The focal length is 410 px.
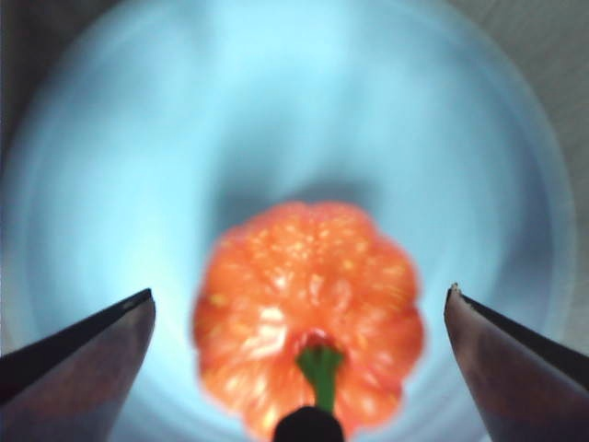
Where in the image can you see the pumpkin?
(308,314)

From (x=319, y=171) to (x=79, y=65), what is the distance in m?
0.103

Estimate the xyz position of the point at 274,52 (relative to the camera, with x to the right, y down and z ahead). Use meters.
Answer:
(-0.011, -0.068, 0.171)

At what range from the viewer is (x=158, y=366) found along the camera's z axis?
0.180 metres

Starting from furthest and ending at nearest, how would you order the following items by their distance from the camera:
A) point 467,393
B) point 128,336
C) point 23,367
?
point 467,393
point 128,336
point 23,367

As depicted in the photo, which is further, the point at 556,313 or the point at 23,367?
the point at 556,313

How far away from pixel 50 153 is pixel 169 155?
44 mm

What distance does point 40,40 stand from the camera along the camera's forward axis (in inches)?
6.72

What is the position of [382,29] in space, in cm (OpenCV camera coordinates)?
(3.1, -7.3, 15.9)

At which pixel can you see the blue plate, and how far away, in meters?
(276, 120), 0.180 meters

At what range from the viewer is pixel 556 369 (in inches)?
3.37

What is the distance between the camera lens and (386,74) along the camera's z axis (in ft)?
0.558

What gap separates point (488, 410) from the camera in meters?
0.109

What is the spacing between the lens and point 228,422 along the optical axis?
18.1cm

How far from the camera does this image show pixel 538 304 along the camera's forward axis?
168mm

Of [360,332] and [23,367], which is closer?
[23,367]

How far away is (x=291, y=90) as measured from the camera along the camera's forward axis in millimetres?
177

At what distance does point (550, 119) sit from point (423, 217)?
7.1cm
